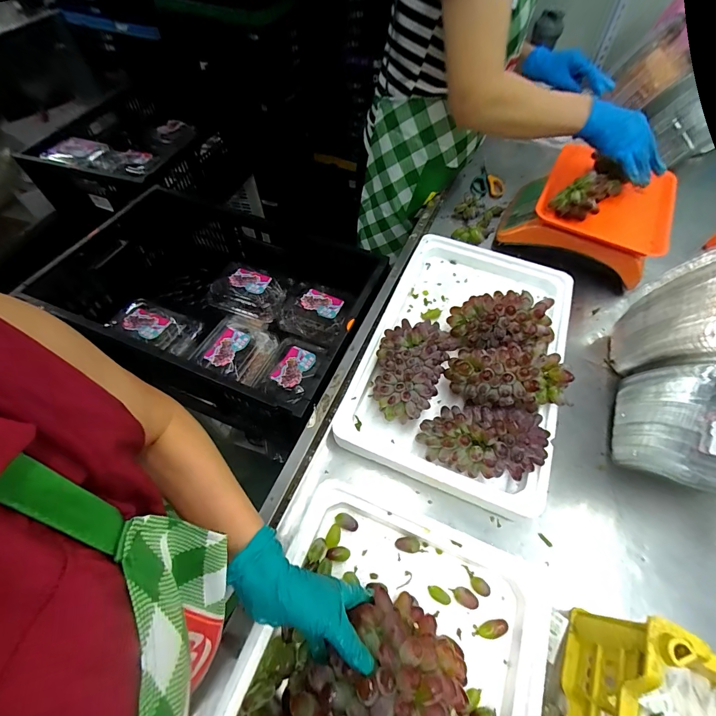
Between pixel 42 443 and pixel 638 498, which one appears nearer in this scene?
pixel 42 443

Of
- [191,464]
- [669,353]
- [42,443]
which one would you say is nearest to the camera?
[42,443]

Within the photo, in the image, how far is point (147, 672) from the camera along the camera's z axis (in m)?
0.17

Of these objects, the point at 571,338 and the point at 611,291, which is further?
the point at 611,291

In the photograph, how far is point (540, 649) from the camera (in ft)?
1.26

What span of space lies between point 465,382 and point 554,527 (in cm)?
23.9

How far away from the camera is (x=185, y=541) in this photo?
0.818 ft

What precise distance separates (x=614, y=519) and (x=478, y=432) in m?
0.26

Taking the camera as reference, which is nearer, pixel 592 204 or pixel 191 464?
pixel 191 464

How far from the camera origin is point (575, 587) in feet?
1.49

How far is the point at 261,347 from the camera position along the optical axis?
810mm

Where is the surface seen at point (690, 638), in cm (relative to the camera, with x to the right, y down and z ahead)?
(30.4, 25.7, 31.9)

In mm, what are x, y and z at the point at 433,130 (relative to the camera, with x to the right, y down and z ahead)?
(162, -486, 746)

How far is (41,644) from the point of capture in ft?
0.45

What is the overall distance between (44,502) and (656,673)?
476 millimetres

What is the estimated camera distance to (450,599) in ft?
1.38

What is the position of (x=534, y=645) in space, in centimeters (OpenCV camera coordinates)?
(19.6, 31.8, 38.6)

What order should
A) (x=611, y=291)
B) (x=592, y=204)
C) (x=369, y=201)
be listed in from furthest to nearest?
1. (x=369, y=201)
2. (x=611, y=291)
3. (x=592, y=204)

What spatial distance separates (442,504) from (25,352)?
49.3cm

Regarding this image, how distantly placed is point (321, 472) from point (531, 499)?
296mm

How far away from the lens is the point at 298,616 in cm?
29.1

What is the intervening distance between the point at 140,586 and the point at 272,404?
37.3cm

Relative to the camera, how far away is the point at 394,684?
0.942 feet
